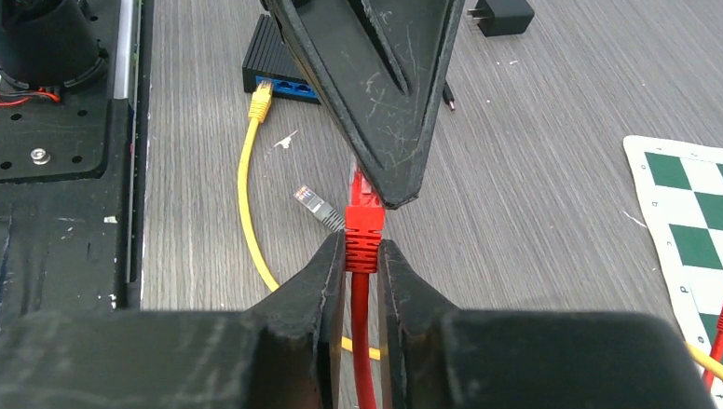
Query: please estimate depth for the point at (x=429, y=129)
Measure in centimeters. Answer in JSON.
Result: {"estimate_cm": 13.1}
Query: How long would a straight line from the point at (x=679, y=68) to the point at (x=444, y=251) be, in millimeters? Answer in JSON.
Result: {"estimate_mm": 375}
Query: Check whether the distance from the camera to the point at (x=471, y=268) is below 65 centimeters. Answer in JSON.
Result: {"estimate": true}
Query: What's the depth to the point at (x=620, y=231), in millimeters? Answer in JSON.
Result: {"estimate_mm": 319}
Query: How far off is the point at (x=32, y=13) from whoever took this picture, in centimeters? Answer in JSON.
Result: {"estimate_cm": 24.3}
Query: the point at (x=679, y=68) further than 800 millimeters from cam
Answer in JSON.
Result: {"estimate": false}
